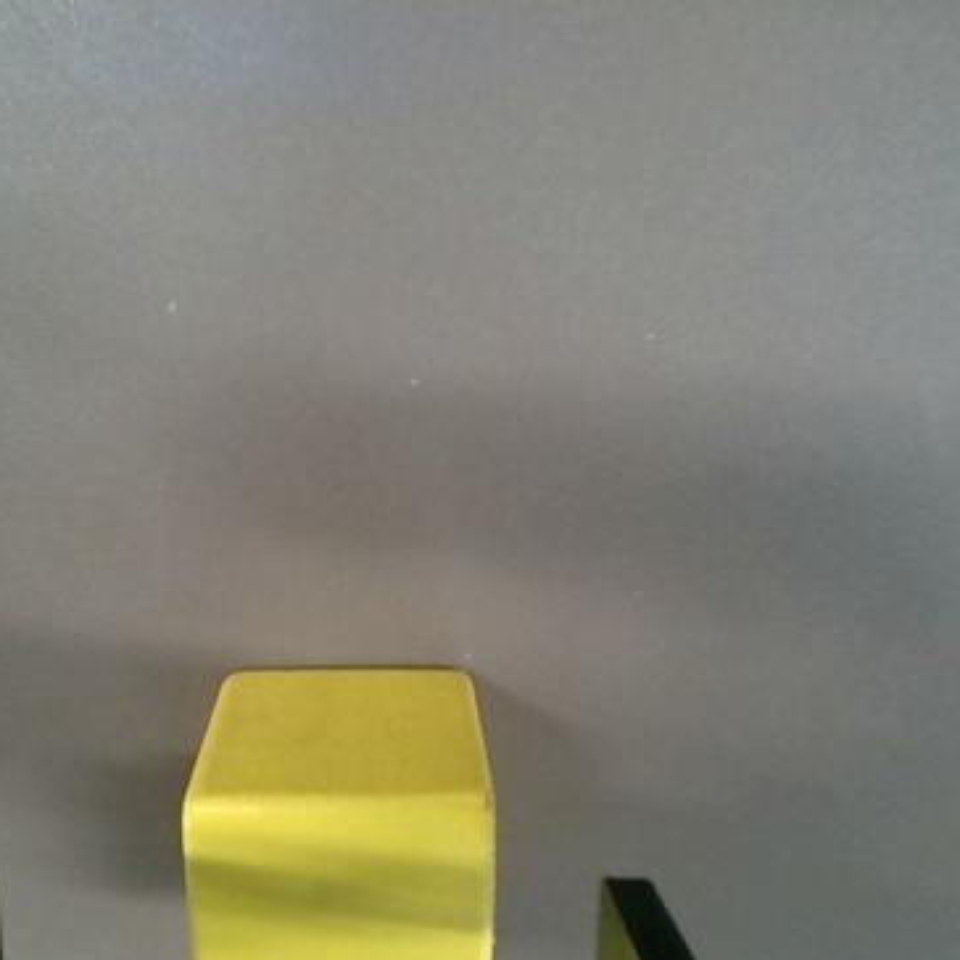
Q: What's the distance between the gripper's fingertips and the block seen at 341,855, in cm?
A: 1.0 cm
